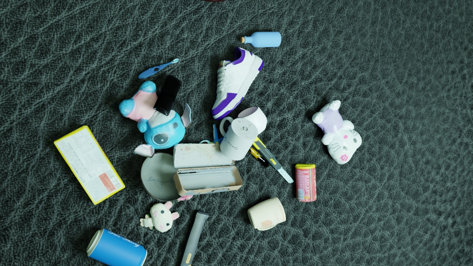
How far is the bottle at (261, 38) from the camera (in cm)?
108.6
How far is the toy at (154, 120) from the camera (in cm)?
94.6
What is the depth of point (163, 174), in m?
0.942
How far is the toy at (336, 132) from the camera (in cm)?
118.0
